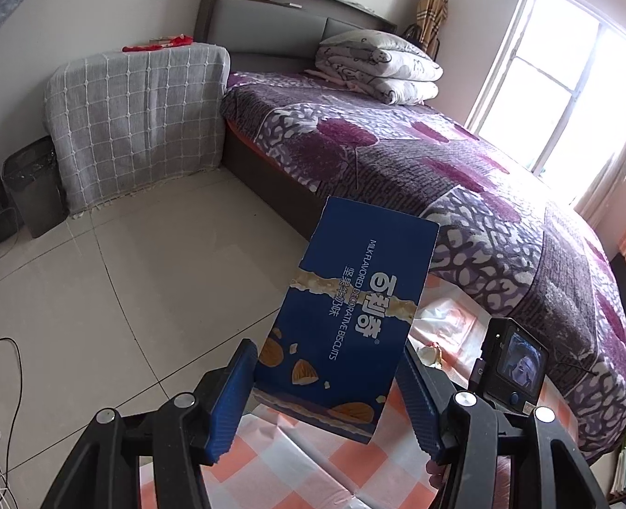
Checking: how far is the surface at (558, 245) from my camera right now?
64.8 centimetres

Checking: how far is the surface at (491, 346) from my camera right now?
21.4 centimetres

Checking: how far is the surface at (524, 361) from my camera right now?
20.0 centimetres

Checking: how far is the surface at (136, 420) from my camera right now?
6.7 centimetres

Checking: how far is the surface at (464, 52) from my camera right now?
178.3 centimetres

